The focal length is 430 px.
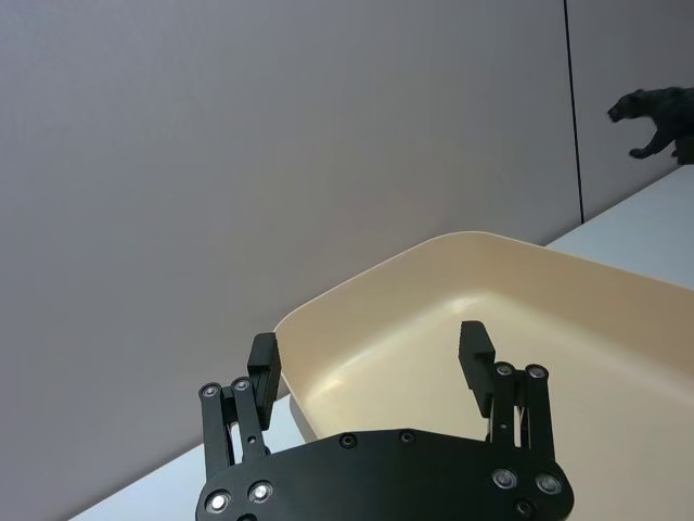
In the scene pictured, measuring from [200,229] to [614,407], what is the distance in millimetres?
334

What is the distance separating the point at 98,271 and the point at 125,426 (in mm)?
132

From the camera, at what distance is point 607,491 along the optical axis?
251 millimetres

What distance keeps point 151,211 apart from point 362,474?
10.78 inches

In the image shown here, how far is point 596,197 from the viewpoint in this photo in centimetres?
56.1

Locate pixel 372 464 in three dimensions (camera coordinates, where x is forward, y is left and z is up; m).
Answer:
(0.117, -0.006, -0.057)

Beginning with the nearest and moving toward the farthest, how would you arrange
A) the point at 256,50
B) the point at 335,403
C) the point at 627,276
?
the point at 627,276
the point at 256,50
the point at 335,403

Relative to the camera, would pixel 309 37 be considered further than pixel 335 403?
No

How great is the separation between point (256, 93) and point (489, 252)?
0.261 meters

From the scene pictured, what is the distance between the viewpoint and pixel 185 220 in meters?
0.335

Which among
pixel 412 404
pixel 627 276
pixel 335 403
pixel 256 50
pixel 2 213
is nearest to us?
pixel 2 213

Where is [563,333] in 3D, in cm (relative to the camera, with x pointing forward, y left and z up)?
(37.0, -18.7, -6.9)

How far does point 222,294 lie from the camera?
363 mm

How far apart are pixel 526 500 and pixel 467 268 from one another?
358mm

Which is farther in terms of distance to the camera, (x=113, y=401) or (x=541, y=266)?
(x=541, y=266)

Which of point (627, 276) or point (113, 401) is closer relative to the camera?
point (627, 276)

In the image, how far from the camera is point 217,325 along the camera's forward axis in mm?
367

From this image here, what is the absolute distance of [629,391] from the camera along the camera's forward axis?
1.000ft

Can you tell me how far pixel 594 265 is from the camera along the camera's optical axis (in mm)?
327

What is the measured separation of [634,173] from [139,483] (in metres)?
0.687

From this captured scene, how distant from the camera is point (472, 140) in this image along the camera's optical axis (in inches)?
17.72

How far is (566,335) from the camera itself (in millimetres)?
367

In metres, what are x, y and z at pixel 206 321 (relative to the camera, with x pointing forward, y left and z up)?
(0.361, 0.120, -0.057)
